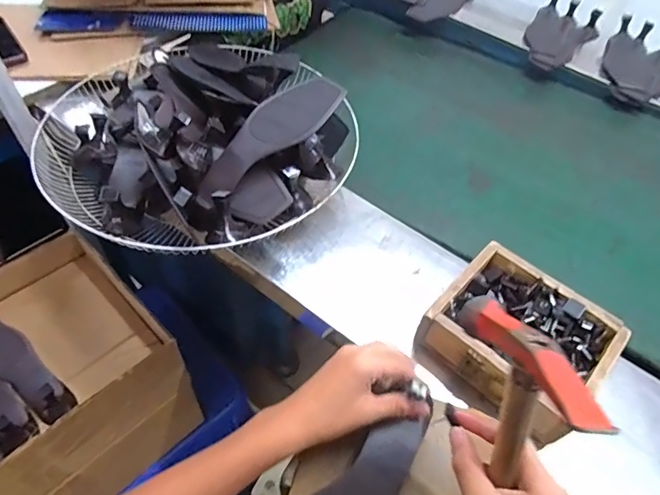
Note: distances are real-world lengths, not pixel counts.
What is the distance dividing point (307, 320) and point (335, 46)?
2.070 ft

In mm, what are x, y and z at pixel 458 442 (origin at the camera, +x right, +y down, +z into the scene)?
(98, 149, 357)

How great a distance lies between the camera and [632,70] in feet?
3.109

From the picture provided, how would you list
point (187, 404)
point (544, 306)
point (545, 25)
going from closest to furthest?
point (544, 306), point (187, 404), point (545, 25)

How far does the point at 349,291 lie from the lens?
0.605m

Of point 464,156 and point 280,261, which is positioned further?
point 464,156

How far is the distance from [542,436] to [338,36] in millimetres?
912

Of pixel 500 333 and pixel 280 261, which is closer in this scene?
pixel 500 333

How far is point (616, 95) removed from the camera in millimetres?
909

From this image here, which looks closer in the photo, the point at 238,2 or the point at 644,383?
the point at 644,383

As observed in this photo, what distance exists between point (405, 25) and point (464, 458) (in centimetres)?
103.9

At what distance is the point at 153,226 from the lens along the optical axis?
23.71 inches

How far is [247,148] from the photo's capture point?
56.5 centimetres

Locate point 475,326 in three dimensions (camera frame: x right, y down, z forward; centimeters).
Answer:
(11.5, 6.2, 37.0)

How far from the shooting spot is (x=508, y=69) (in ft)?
3.186

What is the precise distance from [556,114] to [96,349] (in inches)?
36.52

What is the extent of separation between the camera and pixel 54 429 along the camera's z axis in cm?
63.1

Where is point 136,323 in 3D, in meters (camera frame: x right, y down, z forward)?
(-0.324, 0.128, 0.782)

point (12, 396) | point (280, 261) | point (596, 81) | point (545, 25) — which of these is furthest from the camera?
point (545, 25)

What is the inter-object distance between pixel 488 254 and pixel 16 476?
681mm

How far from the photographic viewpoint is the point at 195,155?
573 millimetres

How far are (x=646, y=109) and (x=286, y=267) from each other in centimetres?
78.6

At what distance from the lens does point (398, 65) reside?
969mm
